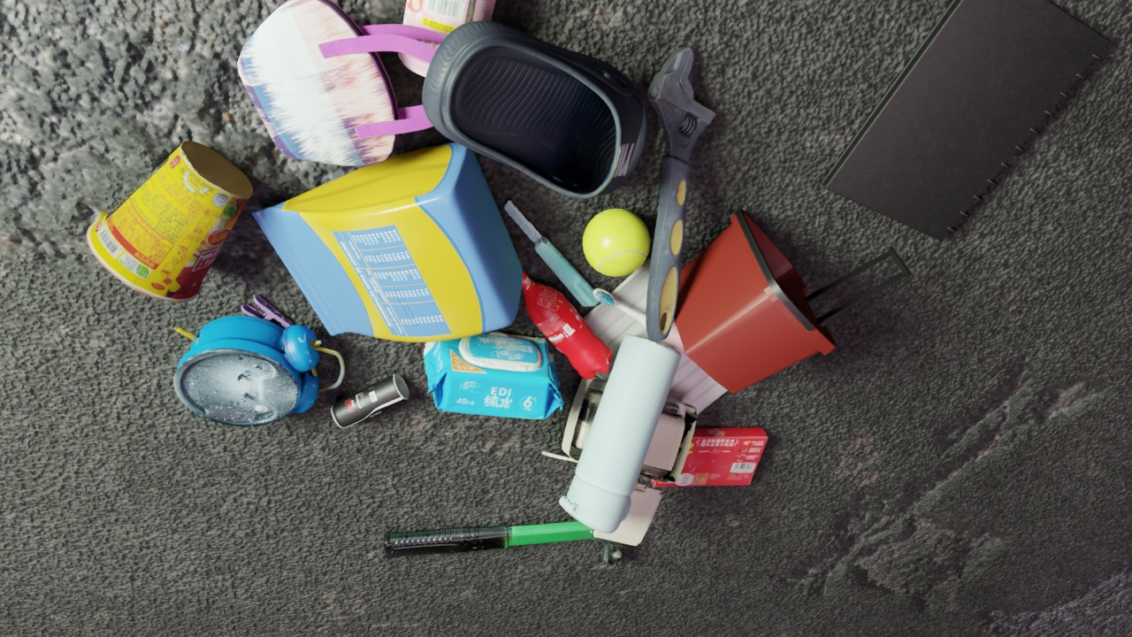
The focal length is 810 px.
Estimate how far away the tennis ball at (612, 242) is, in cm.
78.3
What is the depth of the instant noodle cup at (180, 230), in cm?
69.5
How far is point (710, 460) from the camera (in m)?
1.014
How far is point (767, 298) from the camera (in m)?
0.727
